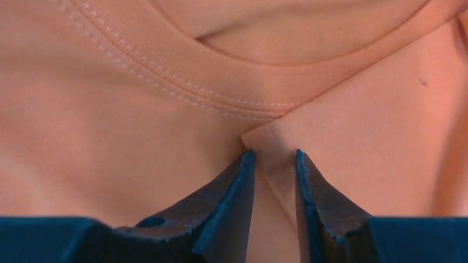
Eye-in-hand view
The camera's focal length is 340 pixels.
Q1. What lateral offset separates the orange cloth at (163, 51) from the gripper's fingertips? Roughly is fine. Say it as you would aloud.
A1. Left: four centimetres.

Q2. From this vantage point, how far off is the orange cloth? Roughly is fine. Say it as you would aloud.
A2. Thirteen centimetres.

